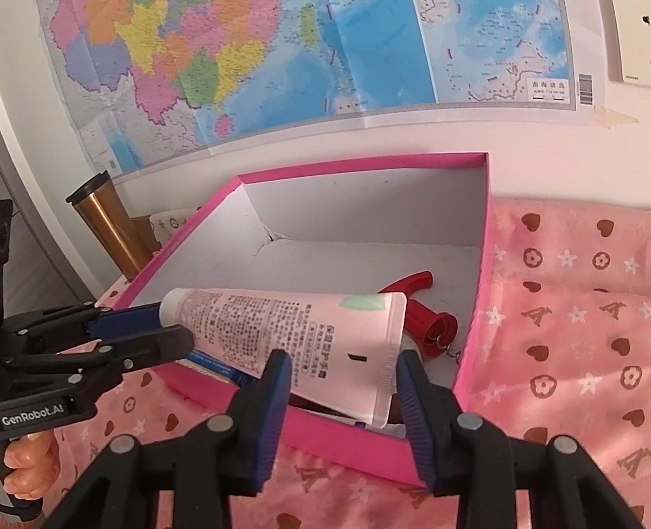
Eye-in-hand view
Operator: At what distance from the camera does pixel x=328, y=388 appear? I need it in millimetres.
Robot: 129 mm.
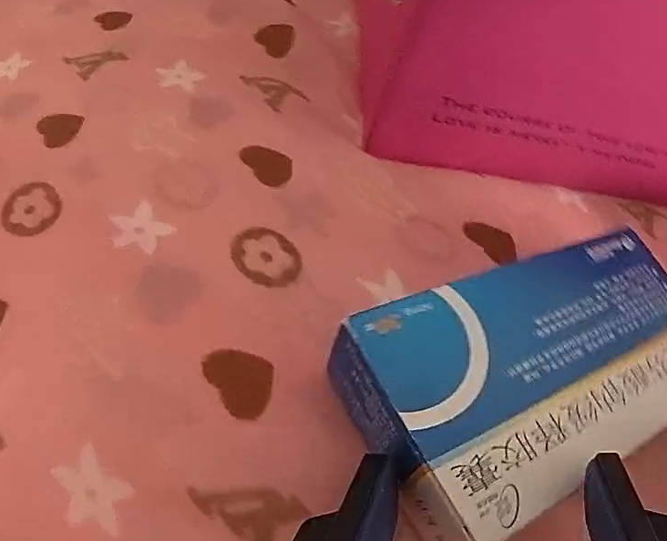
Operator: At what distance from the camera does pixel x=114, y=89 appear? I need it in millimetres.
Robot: 199 mm.
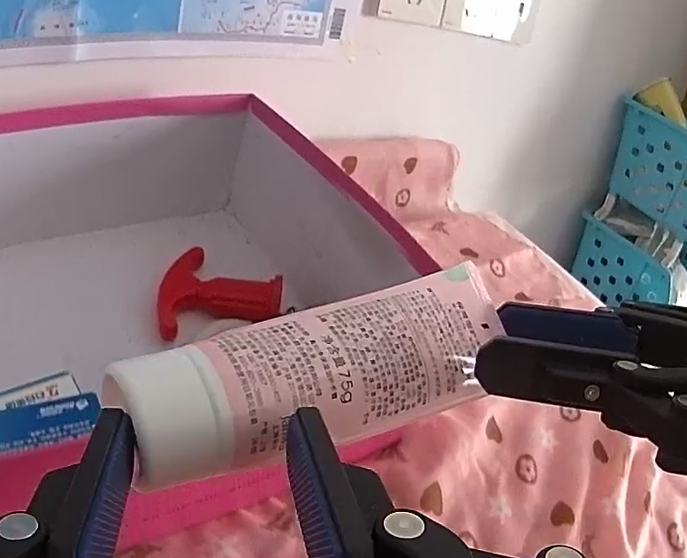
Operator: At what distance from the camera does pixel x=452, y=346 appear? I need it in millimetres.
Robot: 167 mm.
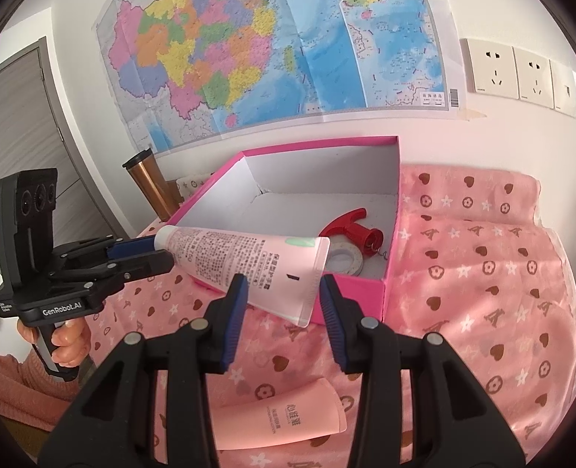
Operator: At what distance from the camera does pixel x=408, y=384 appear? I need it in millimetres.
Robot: 154 mm.
